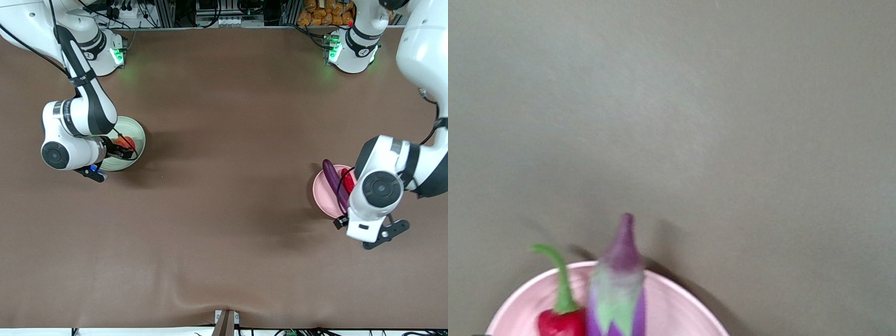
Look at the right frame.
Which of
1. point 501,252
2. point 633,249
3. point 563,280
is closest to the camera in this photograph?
point 633,249

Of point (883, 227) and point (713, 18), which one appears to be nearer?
point (883, 227)

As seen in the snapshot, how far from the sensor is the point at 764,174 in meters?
0.297

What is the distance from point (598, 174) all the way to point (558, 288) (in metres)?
0.084

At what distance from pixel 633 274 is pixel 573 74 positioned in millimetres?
154

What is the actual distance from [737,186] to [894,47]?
0.128 m

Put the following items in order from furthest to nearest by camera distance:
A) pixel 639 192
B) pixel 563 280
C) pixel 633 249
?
pixel 639 192 → pixel 563 280 → pixel 633 249

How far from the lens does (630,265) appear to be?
0.259 meters

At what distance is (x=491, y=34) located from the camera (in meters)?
0.337

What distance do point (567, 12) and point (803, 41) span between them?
0.544ft

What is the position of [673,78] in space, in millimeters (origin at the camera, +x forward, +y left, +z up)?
(310, 0, 61)

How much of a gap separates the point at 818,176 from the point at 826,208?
0.81 inches

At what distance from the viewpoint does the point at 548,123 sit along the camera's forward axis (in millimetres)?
328

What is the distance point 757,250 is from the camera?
0.974ft

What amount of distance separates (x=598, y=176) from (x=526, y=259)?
0.087 m

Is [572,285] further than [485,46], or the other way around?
[485,46]

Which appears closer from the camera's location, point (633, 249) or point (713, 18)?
point (633, 249)

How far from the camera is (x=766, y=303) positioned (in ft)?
0.968

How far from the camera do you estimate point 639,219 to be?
313mm

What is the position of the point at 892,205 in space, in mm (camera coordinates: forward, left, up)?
(281, -138, -24)

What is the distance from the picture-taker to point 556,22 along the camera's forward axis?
32.7cm

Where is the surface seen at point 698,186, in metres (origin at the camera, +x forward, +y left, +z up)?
(0.305, -0.018, -0.013)

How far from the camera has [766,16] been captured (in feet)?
0.976
